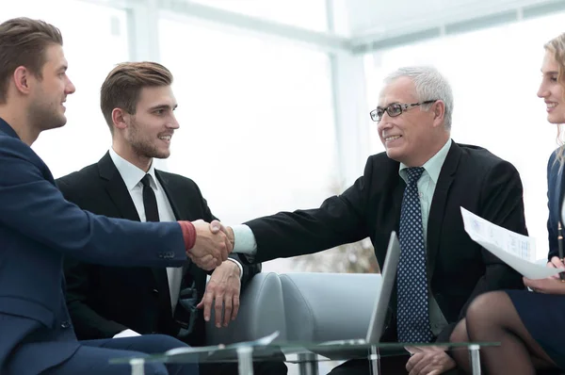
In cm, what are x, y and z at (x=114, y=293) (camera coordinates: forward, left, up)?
(312, 60, -38)

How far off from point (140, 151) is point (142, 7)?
9.00ft

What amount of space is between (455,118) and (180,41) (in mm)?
2418

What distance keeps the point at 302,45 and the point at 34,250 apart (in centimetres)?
539

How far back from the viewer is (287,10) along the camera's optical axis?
7.32 metres

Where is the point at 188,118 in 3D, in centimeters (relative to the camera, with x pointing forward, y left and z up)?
(620, 67, 49)

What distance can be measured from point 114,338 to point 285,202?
4.44 m

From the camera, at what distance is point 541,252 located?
6.30m

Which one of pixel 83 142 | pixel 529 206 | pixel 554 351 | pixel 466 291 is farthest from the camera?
pixel 529 206

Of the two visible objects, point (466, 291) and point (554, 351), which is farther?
point (466, 291)

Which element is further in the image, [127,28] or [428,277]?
[127,28]

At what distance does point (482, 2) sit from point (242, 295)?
4704 millimetres

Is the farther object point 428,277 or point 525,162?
point 525,162

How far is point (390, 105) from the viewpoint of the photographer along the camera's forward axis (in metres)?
3.28

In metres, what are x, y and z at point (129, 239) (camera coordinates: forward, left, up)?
(2.46, 0.43, -0.15)

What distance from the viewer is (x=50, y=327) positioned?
2320mm

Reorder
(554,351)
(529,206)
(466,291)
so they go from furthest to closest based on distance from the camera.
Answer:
1. (529,206)
2. (466,291)
3. (554,351)

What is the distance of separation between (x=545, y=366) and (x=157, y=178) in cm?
163

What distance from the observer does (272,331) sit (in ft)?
10.7

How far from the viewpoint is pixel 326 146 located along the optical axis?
7602 millimetres

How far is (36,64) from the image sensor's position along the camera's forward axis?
2.57 metres

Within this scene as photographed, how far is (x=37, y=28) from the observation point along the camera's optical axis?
2609mm

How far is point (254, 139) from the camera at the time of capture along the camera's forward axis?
6852 mm
